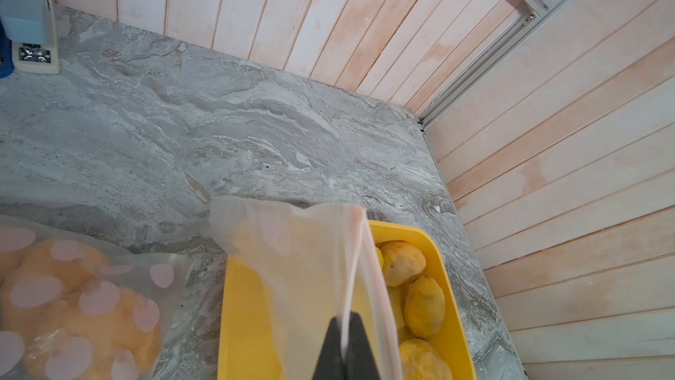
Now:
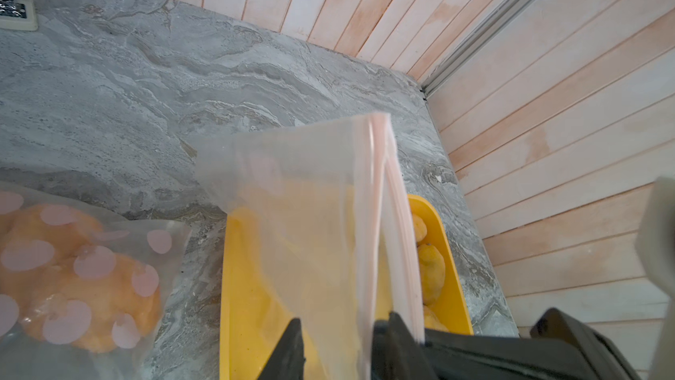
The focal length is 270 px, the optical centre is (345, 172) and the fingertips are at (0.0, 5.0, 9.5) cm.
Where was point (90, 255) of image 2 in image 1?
[95, 290]
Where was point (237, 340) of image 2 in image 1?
[234, 379]
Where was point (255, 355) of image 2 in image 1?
out of view
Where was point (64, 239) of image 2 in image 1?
[71, 274]
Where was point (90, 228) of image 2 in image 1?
[96, 263]
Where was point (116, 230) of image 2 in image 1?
[120, 265]
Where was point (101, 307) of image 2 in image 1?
[102, 343]
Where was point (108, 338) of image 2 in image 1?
[107, 376]
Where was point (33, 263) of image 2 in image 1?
[41, 299]
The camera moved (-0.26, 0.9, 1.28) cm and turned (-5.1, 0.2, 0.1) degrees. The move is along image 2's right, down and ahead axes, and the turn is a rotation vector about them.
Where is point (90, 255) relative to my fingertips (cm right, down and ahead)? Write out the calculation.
Match in image 1: (95, 290)
Lens distortion: small
With the camera's turn undone = (95, 290) rotated by (5.1, -0.2, -0.1) degrees = (102, 263)
Parallax in x = 102 - 90 = 12 px
Pixels from centre = 102 - 345 = -243 px
Depth = (focal length * move right - pixels from centre * move ahead) / parallax = (270 * (-0.26) - (-243) * 1.28) / 12 = (-70.2 - (-311.04)) / 12 = 240.84 / 12 = 20.1 cm
Right of the camera ≈ -19.1 cm
Down from the camera ≈ 5.8 cm
From the fingertips = (right, down, depth) - fingertips = (-19.1, 5.8, 20.1) - (0.0, 5.0, 9.5) = (-19.1, 0.8, 10.6) cm
Would the fingertips close on that exact spot? no
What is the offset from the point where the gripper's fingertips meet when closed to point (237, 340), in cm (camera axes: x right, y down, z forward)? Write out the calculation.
Match in image 1: (234, 379)
Lens distortion: small
With the camera's turn undone = (234, 379) rotated by (5.1, -0.2, -0.1) degrees = (240, 344)
Parallax in y = 344 - 340 = 4 px, too small to triangulate
Estimated depth ≈ 27.7 cm
Right of the camera ≈ -11.0 cm
Down from the camera ≈ 16.1 cm
From the fingertips = (right, down, depth) - fingertips = (-11.0, 16.1, 27.7) - (0.0, 5.0, 9.5) = (-11.0, 11.1, 18.2) cm
Would the fingertips close on that exact spot? no
